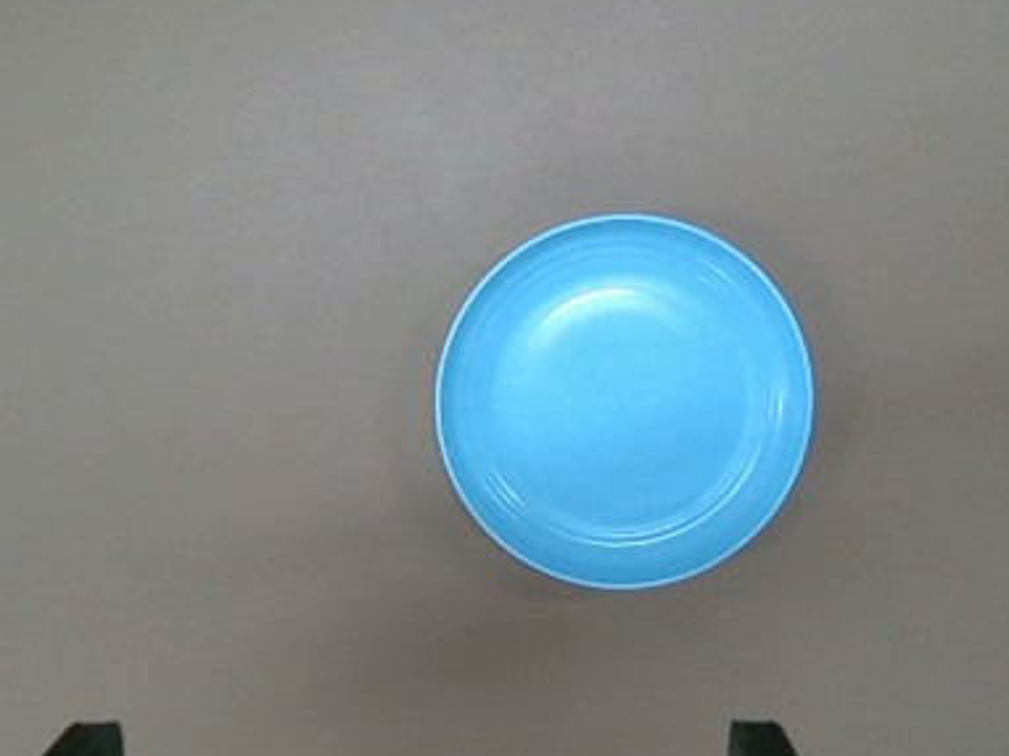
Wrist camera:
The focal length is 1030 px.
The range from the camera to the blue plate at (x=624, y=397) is 551 mm.
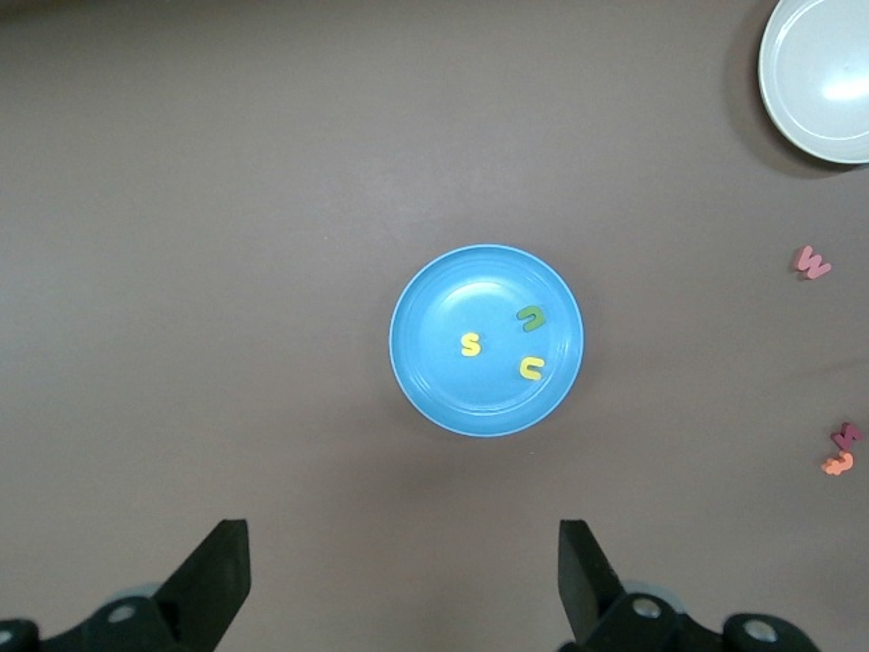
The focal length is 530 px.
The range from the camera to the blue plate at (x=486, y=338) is 551 mm.
